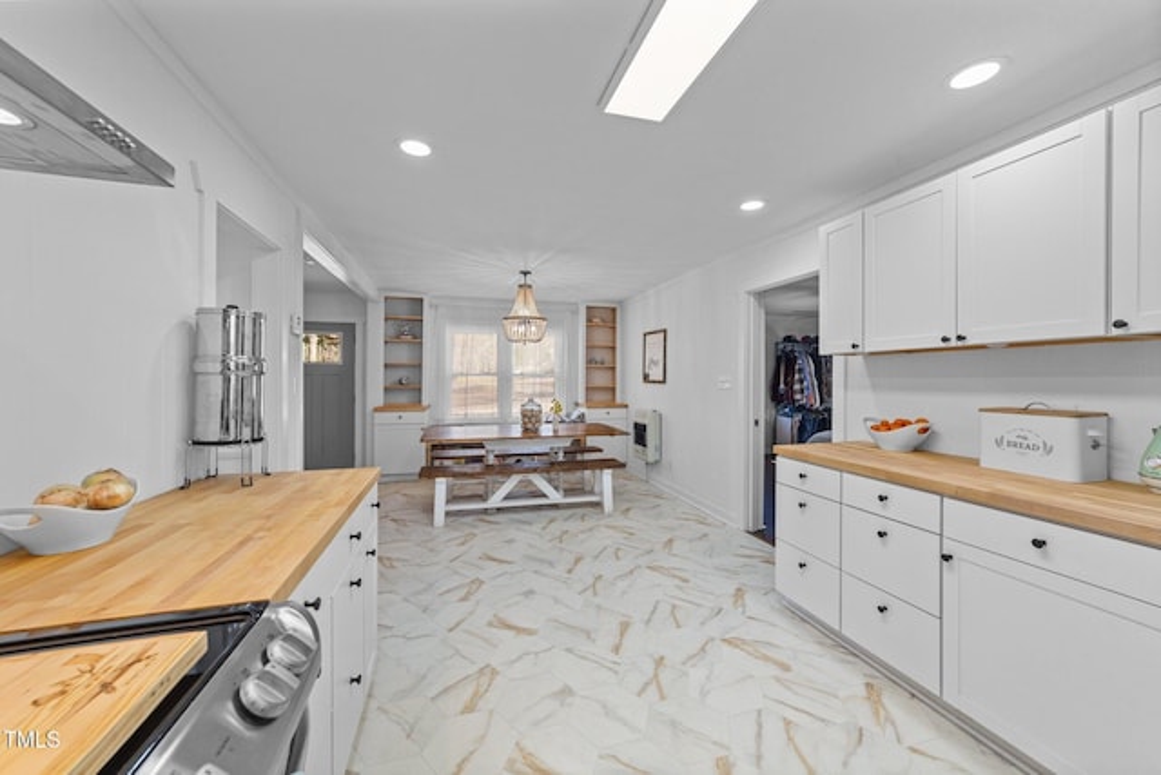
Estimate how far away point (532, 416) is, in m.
4.77
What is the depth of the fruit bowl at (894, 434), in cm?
248.8
